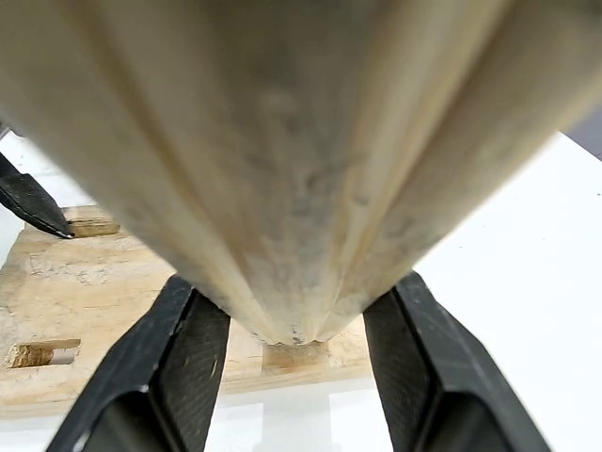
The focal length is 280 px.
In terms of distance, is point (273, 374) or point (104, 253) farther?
point (104, 253)

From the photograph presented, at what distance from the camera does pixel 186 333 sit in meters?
0.062

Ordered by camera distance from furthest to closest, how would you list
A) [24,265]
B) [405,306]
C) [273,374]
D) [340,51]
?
[24,265], [273,374], [405,306], [340,51]

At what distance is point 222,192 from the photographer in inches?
1.98

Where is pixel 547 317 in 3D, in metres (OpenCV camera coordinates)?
(0.158, 0.047, 0.180)

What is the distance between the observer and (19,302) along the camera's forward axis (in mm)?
167

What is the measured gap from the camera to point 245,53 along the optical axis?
35 mm

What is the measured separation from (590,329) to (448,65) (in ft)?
0.743

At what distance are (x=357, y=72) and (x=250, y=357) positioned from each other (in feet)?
0.432

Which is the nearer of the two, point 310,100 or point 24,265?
point 310,100

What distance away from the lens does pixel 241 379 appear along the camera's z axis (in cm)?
13.4

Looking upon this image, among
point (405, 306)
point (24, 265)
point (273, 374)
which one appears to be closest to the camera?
point (405, 306)

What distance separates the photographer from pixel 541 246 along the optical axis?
0.689 feet

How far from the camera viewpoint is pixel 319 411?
0.422 feet

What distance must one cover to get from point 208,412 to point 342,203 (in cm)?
6.1

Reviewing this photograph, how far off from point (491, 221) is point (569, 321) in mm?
83

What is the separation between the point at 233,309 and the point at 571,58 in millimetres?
77

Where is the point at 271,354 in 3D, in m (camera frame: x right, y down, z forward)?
(-0.013, 0.054, 0.139)

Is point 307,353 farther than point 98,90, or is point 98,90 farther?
point 307,353

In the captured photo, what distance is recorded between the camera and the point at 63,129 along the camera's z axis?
0.127 feet

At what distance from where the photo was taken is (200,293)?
0.068 meters

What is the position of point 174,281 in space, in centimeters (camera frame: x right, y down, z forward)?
(-3.1, 0.9, 7.2)

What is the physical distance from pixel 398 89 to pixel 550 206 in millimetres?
273
